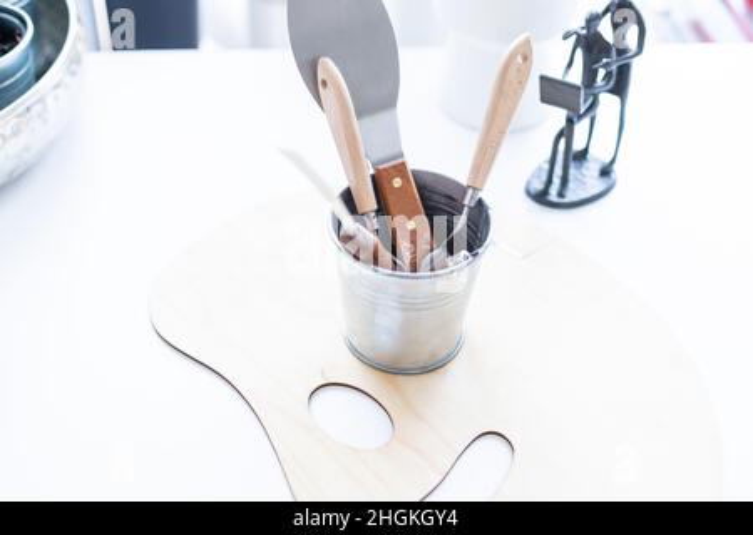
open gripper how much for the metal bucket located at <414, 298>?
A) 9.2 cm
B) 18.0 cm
A
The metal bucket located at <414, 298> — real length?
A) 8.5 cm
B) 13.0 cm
B
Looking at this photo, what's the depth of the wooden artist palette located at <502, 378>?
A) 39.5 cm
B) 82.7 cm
B
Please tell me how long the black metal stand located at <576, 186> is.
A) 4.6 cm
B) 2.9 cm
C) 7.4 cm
C
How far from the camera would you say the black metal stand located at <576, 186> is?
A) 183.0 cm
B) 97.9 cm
B
